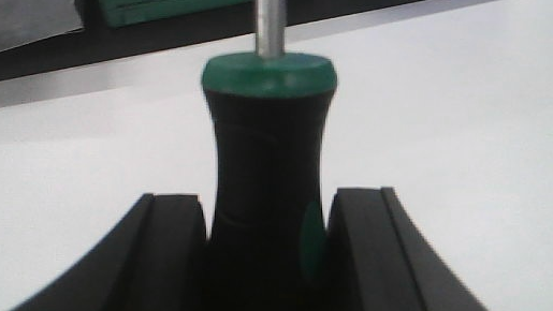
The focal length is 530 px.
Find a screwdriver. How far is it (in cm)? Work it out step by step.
Pixel: (268, 97)
Edge pixels: (212, 115), (325, 115)
Apparent span = 325 − 212 = 113 px
Real span ≈ 2.1 cm
Depth = focal length × real span / apparent span = 530 × 2.1 / 113 = 9.8 cm
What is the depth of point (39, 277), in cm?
52.0
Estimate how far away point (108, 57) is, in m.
0.895
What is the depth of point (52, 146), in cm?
70.0
